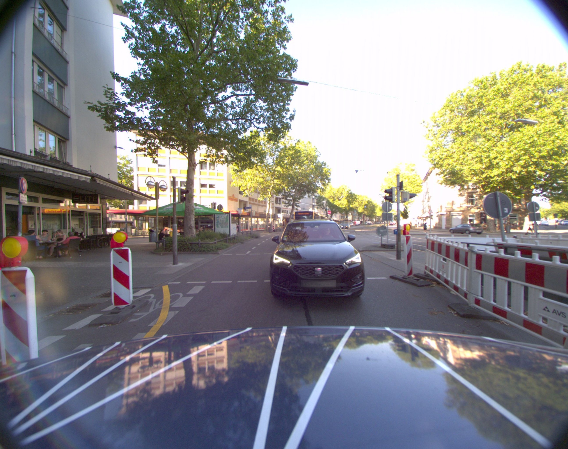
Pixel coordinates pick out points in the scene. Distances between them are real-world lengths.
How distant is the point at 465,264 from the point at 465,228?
31218 mm

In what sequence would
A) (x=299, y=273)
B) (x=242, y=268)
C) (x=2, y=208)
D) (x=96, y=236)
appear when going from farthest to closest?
(x=96, y=236), (x=2, y=208), (x=242, y=268), (x=299, y=273)

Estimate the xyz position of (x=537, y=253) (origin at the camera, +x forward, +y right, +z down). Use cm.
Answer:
(462, 586, 63)

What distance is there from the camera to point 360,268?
12.0 feet

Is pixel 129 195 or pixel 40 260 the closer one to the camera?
pixel 40 260

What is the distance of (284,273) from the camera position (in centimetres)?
358

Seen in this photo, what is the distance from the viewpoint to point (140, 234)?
93.7 ft

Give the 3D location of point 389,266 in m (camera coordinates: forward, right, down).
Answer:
(7.28, 3.80, 1.45)

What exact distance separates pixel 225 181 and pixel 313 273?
3167cm

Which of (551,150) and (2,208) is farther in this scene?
(551,150)

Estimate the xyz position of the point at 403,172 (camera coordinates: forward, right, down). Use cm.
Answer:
(5097, 3032, -1383)

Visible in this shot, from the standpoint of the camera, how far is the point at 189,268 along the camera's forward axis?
302 inches

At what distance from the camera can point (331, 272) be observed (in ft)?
10.8

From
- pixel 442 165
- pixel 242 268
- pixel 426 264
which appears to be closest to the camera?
pixel 426 264

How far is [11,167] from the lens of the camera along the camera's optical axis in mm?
6031

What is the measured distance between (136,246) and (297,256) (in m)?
16.0

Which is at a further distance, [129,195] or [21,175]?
[129,195]

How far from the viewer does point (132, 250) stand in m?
12.5

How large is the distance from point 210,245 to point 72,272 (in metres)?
4.96

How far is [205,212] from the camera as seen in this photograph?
1417cm

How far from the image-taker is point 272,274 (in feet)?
11.5

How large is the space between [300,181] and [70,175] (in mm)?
40231

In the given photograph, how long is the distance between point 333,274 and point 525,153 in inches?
1283
